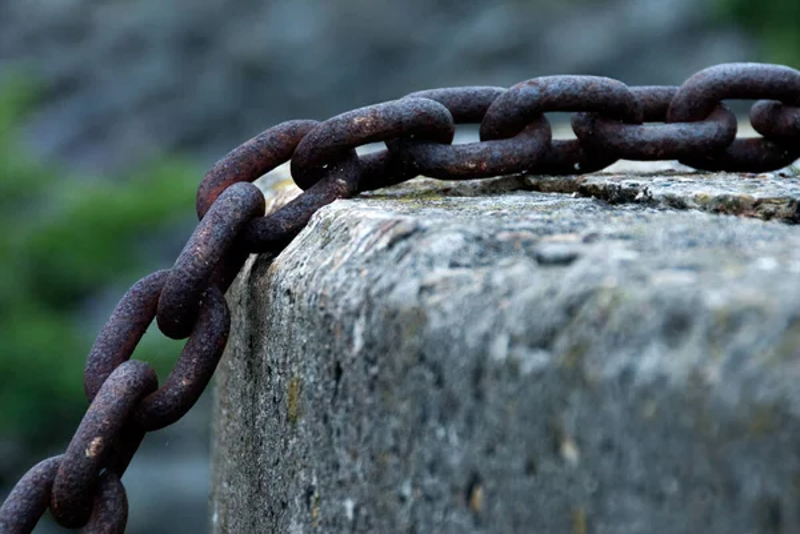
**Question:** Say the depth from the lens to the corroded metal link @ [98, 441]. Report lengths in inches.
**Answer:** 30.3 inches.

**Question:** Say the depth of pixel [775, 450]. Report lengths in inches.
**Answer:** 20.8 inches.

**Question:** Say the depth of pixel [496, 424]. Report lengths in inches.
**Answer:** 23.9 inches.

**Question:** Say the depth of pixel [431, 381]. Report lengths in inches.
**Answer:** 25.0 inches.

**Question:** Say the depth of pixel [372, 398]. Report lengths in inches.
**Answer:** 26.3 inches.

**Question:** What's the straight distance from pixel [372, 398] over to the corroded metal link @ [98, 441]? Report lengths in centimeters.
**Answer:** 17.4 centimeters.

